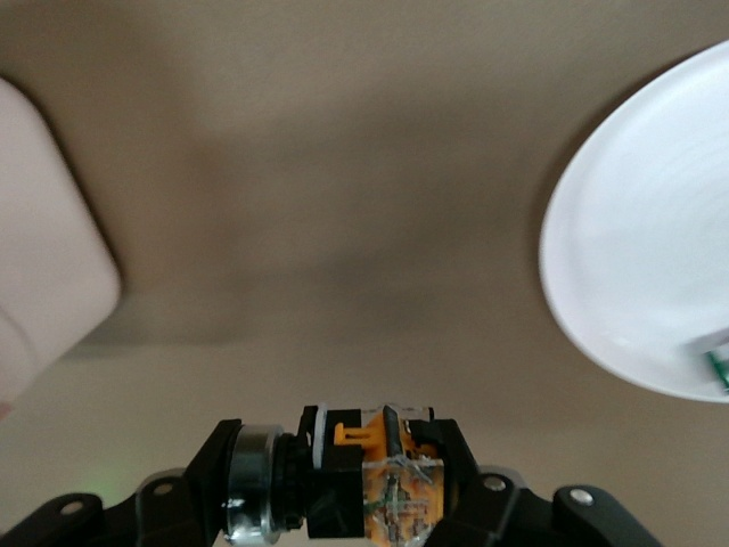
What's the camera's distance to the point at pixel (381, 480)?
12.4 centimeters

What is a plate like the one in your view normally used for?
Serving food

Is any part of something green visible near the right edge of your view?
Yes, a bit of something green is visible there.

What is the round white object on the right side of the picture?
A white plate

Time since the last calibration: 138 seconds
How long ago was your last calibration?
138 seconds ago

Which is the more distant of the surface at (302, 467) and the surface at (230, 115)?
the surface at (230, 115)

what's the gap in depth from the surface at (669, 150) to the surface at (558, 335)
6.4 centimeters

